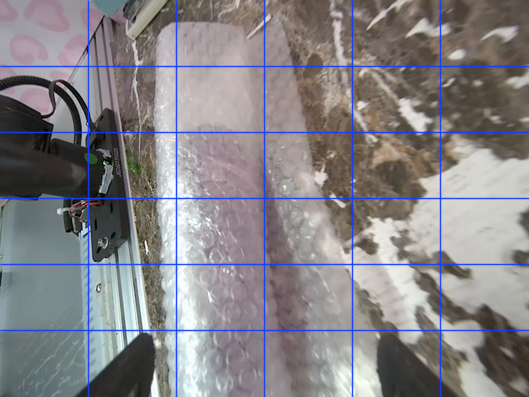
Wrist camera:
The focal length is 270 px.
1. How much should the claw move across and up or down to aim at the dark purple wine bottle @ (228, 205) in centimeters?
2.2 cm left and 1.3 cm up, roughly.
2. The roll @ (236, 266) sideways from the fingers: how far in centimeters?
Probably 1.6 cm left.
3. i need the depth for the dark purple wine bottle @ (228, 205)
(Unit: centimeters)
15.7 cm or so.
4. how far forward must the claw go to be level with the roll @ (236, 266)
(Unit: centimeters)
5.3 cm in the pointing direction.
